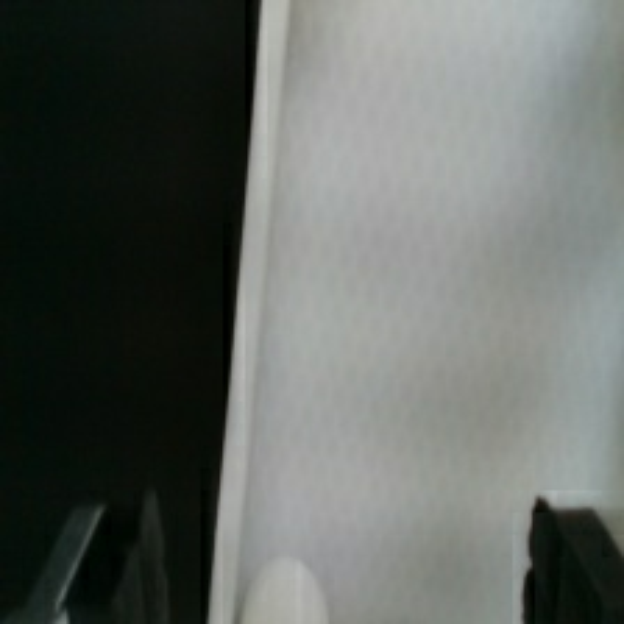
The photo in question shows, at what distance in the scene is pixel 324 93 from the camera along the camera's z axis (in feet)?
0.47

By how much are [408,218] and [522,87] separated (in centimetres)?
4.3

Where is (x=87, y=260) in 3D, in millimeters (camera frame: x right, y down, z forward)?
(-77, -9, 149)

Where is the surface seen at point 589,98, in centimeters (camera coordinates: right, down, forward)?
(8.9, -3.8, 14.5)

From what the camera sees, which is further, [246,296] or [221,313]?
[221,313]

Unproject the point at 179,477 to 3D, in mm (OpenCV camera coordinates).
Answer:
(-49, 35, 160)

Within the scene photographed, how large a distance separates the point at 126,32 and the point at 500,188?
12.5 centimetres

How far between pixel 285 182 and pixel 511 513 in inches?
4.17

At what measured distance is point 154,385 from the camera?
15.5 cm

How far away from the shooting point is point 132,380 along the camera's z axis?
155 mm

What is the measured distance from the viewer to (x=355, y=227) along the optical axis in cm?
14.8

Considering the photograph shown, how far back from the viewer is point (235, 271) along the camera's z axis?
0.495ft

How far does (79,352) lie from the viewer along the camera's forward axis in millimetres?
153

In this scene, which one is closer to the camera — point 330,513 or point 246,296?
point 246,296

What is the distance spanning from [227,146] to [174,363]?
0.05 metres

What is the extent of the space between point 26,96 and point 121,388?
6.1cm

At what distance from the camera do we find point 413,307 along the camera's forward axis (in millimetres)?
152

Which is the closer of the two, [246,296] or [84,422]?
[246,296]

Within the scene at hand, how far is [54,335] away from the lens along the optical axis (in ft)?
0.50

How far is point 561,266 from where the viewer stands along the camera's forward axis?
0.15m

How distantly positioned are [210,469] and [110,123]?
0.07 m
